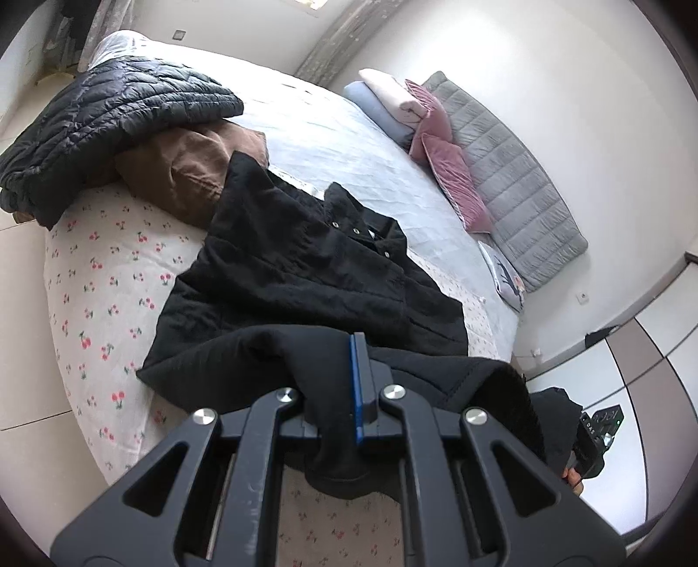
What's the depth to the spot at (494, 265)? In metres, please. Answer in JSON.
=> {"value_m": 1.221}
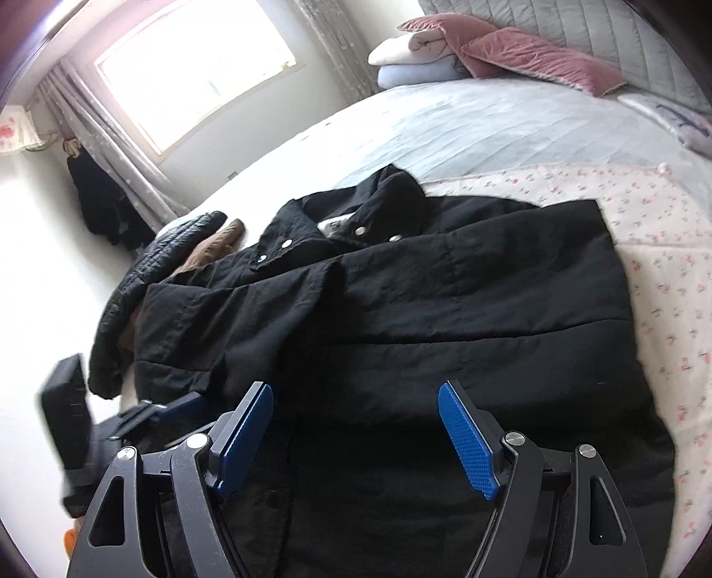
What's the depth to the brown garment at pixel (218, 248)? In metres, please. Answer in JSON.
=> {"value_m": 0.489}
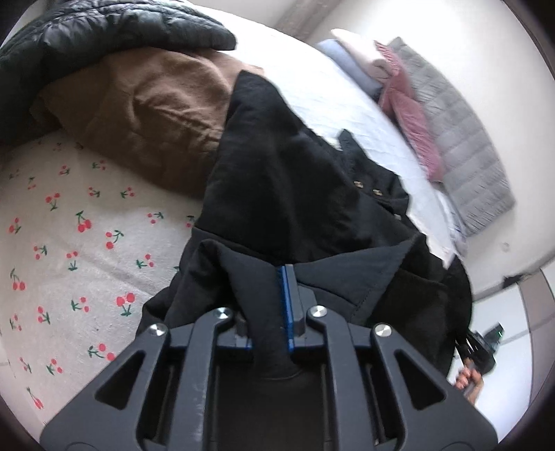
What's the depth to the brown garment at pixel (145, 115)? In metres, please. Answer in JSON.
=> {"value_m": 0.134}
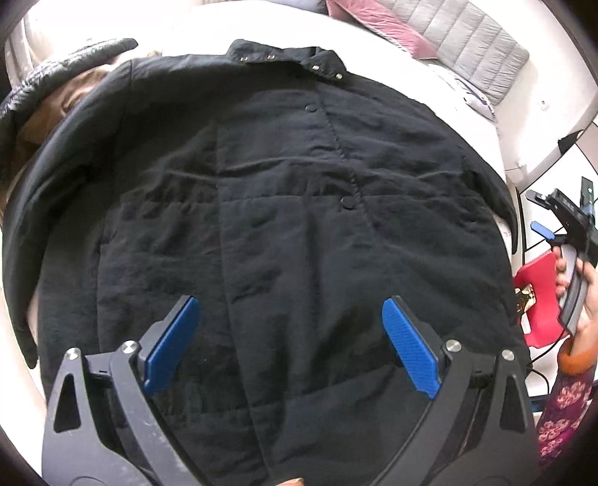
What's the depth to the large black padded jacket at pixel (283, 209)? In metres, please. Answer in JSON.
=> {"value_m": 0.193}
